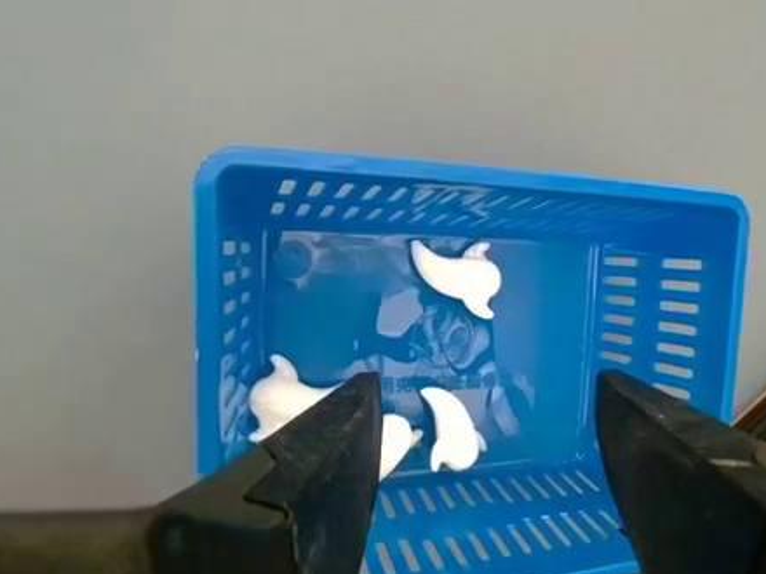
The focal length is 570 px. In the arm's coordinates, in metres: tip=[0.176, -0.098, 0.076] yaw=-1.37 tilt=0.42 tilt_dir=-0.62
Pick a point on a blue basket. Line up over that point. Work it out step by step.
Blue basket: pixel (463, 373)
Where the gripper would land: (384, 345)
Error right in the picture ≈ 0.029 m
Error up in the picture ≈ -0.011 m
Picture right, in the arm's axes = (cos(yaw), sin(yaw)) = (cos(-1.37), sin(-1.37)) = (0.199, -0.980)
Picture up, in the arm's axes = (-sin(yaw), cos(yaw)) = (0.980, 0.199)
Move = error right × picture right + error up × picture up = 0.029 × (0.199, -0.980) + (-0.011) × (0.980, 0.199) = (-0.005, -0.031) m
New position = tip + move = (0.176, -0.098) + (-0.005, -0.031) = (0.171, -0.129) m
Length of the move = √((-0.005)² + (-0.031)²) = 0.031 m
Lined up before moving (within 0.02 m)? 0.031 ≥ 0.02, so no
